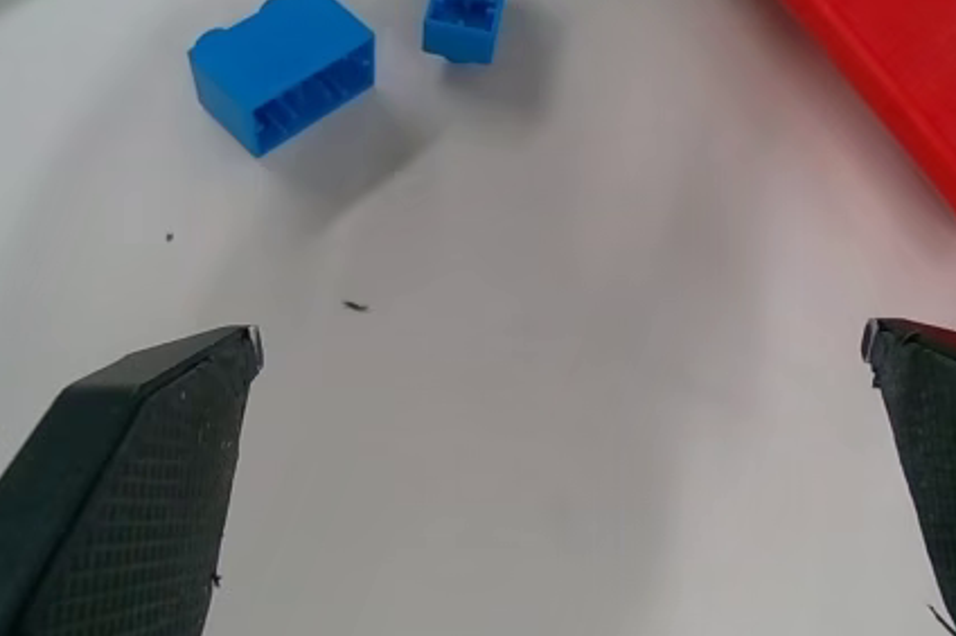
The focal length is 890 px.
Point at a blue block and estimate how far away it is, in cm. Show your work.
Pixel: (276, 71)
Opposite edges: (208, 110), (356, 18)
Apparent size = √((356 - 208)² + (110 - 18)²) = 174 px
True size ≈ 3.5 cm
Depth = focal length · true size / apparent size = 890 · 3.5 / 174 = 17.9 cm
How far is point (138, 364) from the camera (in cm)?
8.2
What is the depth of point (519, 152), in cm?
18.7
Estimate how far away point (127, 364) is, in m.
0.083
